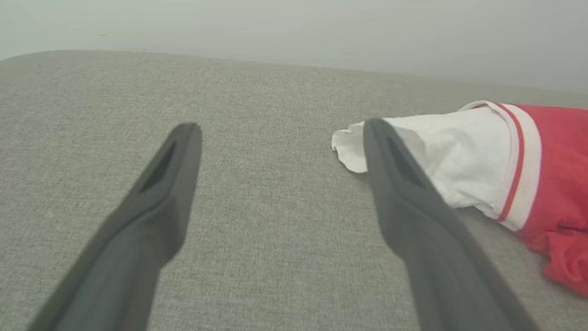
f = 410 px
deeper object, the spot at (118,180) vs the spot at (2,102): the spot at (2,102)
deeper of the spot at (463,261) and the spot at (525,5): the spot at (525,5)
distance from camera to the spot at (281,168): 30 cm
distance from camera to the spot at (149,201): 8 cm
